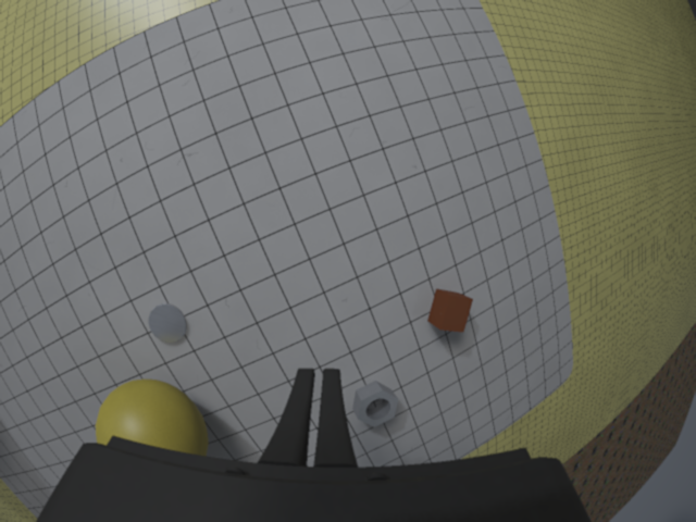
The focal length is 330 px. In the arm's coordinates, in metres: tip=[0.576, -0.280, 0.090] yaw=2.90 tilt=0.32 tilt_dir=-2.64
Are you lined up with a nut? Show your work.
Nut: at (380, 410)
Going straight down, the gripper lands at: (297, 312)
Error right in the image ≈ 0.051 m
Error up in the image ≈ -0.073 m
Image right, in the arm's axes = (cos(yaw), sin(yaw)) = (cos(2.90), sin(2.90)) = (-0.971, 0.239)
Image up, in the arm's axes = (-sin(yaw), cos(yaw)) = (-0.239, -0.971)
Move = error right * image right + error up * image up = 0.051 * (-0.971, 0.239) + (-0.073) * (-0.239, -0.971) = (-0.032, 0.083) m
New position = tip + move = (0.576, -0.280) + (-0.032, 0.083) = (0.544, -0.197) m
Length of the move = sqrt((-0.032)^2 + 0.083^2) = 0.089 m
Lined up (within 0.02 m)? 0.089 >= 0.02, so no
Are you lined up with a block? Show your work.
Block: at (449, 310)
Going straight down, the gripper lands at: (297, 312)
Error right in the image ≈ 0.090 m
Error up in the image ≈ -0.002 m
Image right, in the arm's axes = (cos(yaw), sin(yaw)) = (cos(2.90), sin(2.90)) = (-0.971, 0.239)
Image up, in the arm's axes = (-sin(yaw), cos(yaw)) = (-0.239, -0.971)
Move = error right * image right + error up * image up = 0.090 * (-0.971, 0.239) + (-0.002) * (-0.239, -0.971) = (-0.087, 0.023) m
New position = tip + move = (0.576, -0.280) + (-0.087, 0.023) = (0.489, -0.257) m
Length of the move = sqrt((-0.087)^2 + 0.023^2) = 0.090 m
Lined up (within 0.02 m)? 0.090 >= 0.02, so no
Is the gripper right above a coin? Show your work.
Coin: at (168, 323)
Going straight down, the gripper lands at: (297, 312)
Error right in the image ≈ -0.078 m
Error up in the image ≈ -0.003 m
Image right, in the arm's axes = (cos(yaw), sin(yaw)) = (cos(2.90), sin(2.90)) = (-0.971, 0.239)
Image up, in the arm's axes = (-sin(yaw), cos(yaw)) = (-0.239, -0.971)
Move = error right * image right + error up * image up = -0.078 * (-0.971, 0.239) + (-0.003) * (-0.239, -0.971) = (0.076, -0.016) m
New position = tip + move = (0.576, -0.280) + (0.076, -0.016) = (0.652, -0.296) m
Length of the move = sqrt(0.076^2 + (-0.016)^2) = 0.078 m
Lined up (within 0.02 m)? 0.078 >= 0.02, so no
